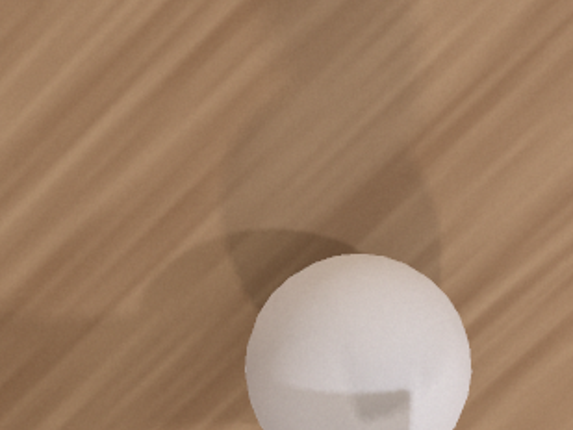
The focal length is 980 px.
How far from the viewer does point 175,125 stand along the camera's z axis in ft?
0.61

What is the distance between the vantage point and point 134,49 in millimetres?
183

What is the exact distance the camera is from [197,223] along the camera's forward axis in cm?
19.1

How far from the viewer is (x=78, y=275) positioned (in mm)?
196

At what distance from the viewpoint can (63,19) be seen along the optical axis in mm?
183

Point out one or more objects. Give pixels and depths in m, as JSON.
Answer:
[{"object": "ball", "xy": [356, 364], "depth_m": 0.154}]

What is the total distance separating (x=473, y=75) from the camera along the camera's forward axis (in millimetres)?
178

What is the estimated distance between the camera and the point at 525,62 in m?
0.18

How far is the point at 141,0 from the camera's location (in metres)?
0.18
